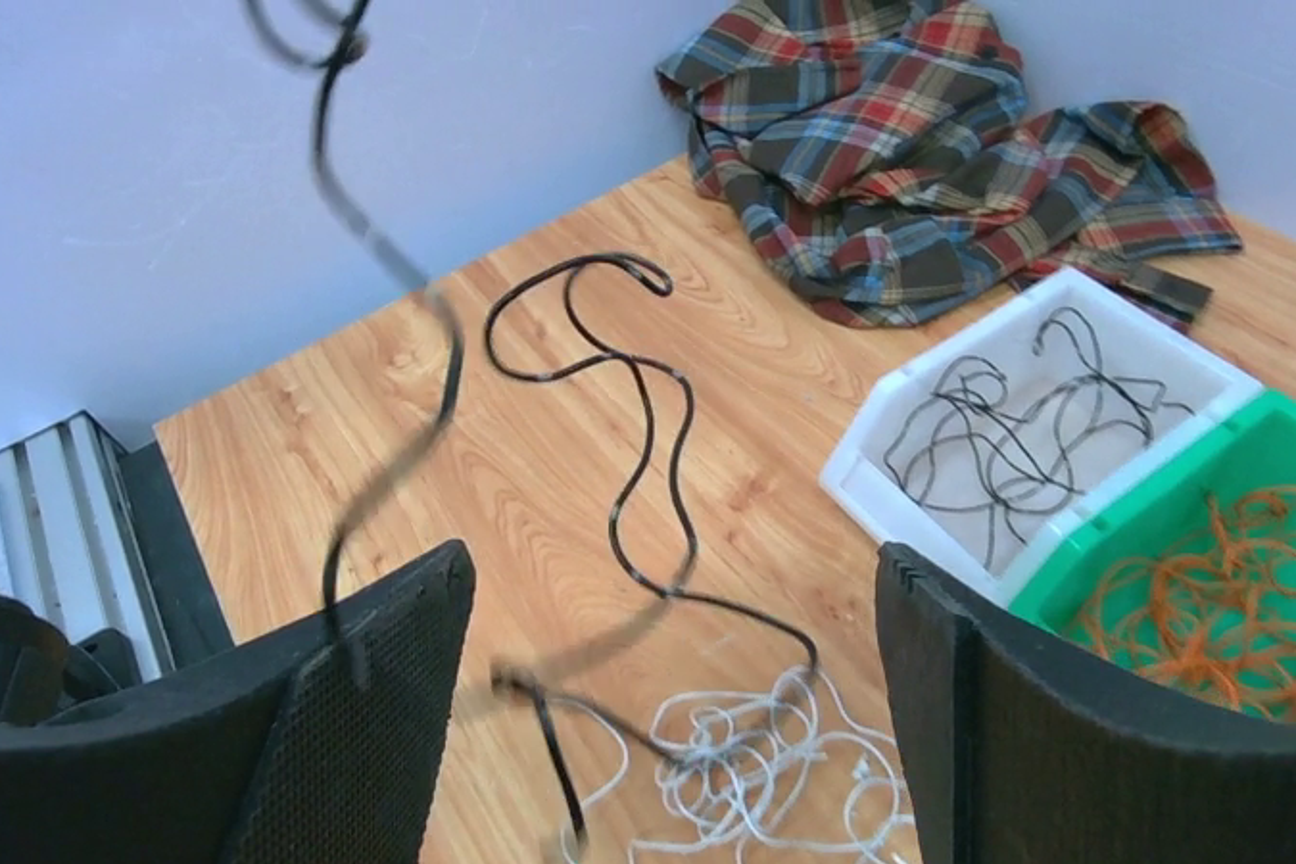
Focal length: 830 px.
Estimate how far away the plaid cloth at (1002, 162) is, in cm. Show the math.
Physical size ~ 38.3 cm
Endpoints: (691, 161), (1204, 164)
Size in pixels = sqrt((1204 - 691)**2 + (164 - 161)**2) = 513 px
Distance from the camera = focal length * physical size / size in pixels = 830 * 38.3 / 513 = 62.0 cm
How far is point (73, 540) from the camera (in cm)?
51.9
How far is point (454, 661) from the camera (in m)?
0.136
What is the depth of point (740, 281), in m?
0.604
